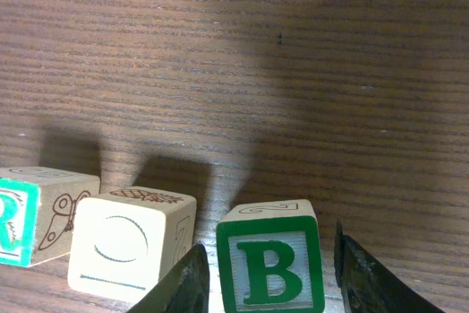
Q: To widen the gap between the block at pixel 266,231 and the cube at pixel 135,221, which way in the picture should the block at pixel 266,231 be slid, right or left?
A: Right
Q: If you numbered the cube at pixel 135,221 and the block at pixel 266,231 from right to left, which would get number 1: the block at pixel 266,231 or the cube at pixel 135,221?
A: The block
